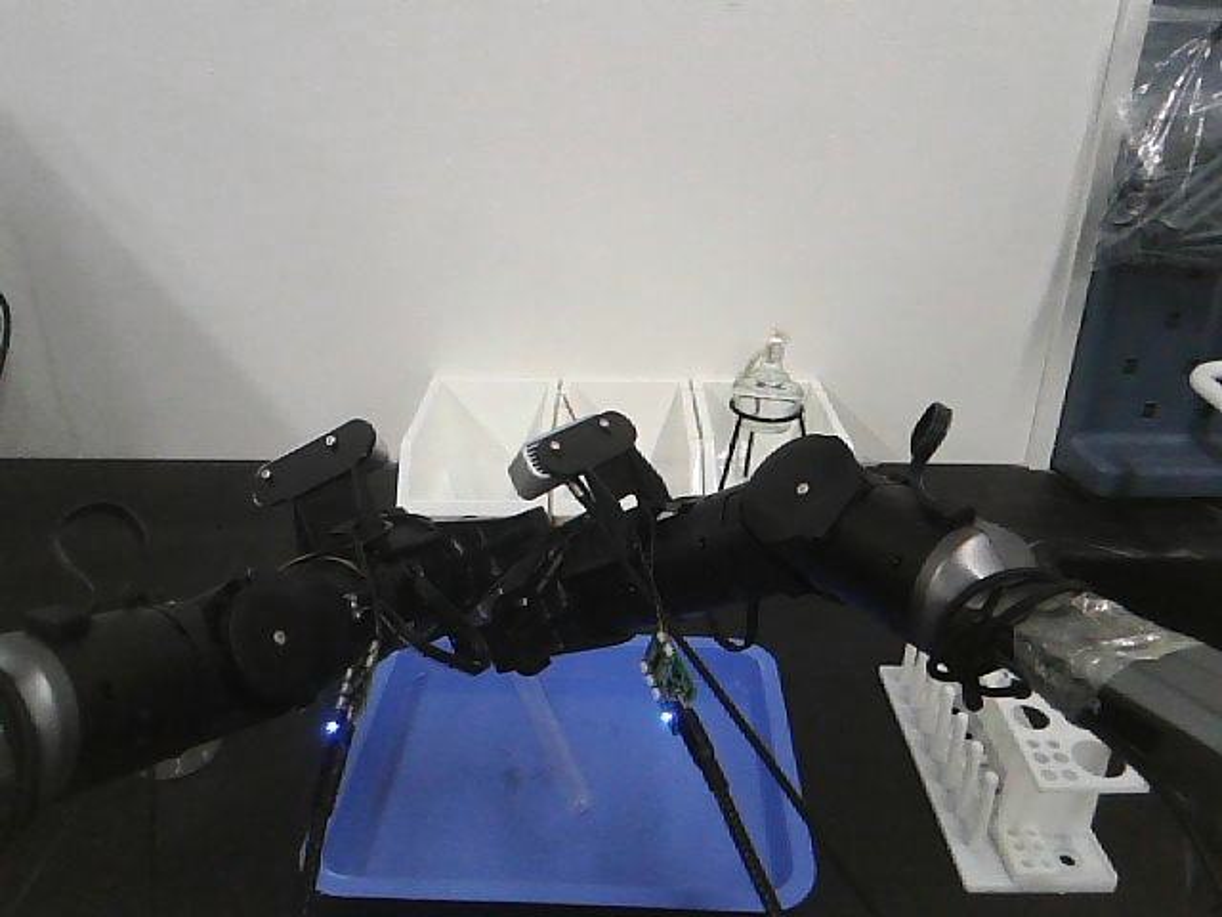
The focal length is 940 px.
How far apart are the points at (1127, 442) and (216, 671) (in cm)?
110.1
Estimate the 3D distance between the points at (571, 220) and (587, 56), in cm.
17.2
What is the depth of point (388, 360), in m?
1.13
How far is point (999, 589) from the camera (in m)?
0.33
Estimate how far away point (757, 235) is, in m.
1.07
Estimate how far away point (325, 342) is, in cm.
112.6
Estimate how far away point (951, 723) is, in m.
0.69
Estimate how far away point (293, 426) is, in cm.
117.0
